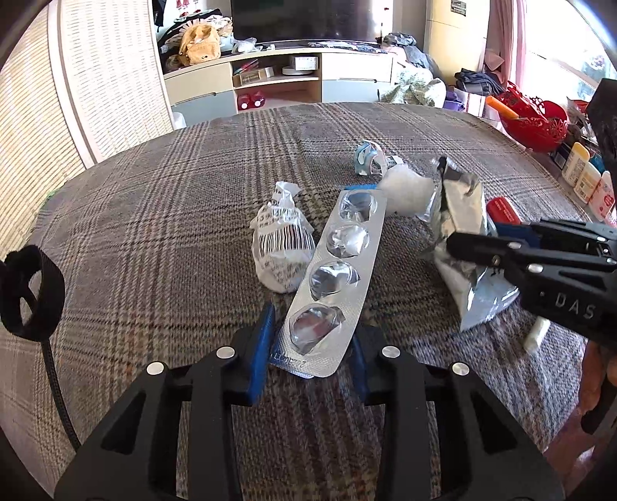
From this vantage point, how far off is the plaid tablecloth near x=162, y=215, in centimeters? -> The camera is 18.2 cm from the plaid tablecloth near x=162, y=215.
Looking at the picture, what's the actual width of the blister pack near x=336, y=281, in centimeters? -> 3.0 cm, roughly.
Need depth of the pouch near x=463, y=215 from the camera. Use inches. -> Somewhere near 4.6 in.
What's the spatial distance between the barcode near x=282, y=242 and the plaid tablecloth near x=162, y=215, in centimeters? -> Looks like 12.8 cm.
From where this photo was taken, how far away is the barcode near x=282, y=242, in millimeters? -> The camera is 133 mm from the barcode near x=282, y=242.
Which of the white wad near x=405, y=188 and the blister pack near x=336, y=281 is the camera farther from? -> The farther one is the white wad.
